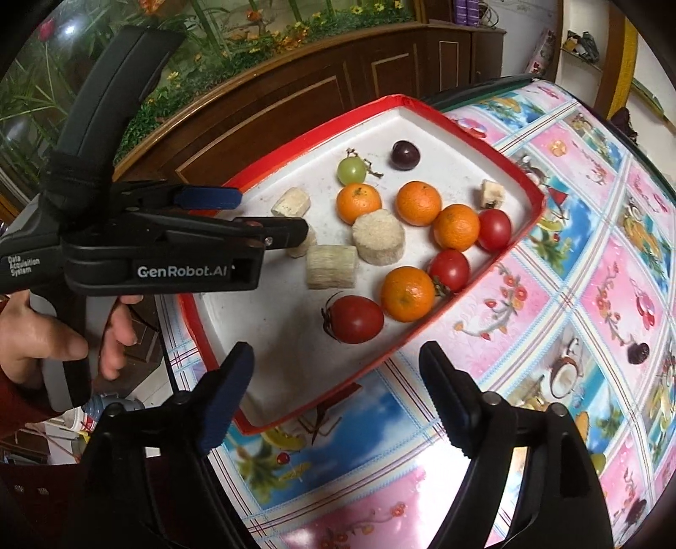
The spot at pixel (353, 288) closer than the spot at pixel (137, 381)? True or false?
true

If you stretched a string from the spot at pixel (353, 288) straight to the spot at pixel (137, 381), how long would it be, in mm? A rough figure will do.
approx. 1333 millimeters

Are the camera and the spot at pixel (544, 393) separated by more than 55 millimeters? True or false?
true

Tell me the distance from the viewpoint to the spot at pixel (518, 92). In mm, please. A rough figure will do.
approx. 258 millimeters

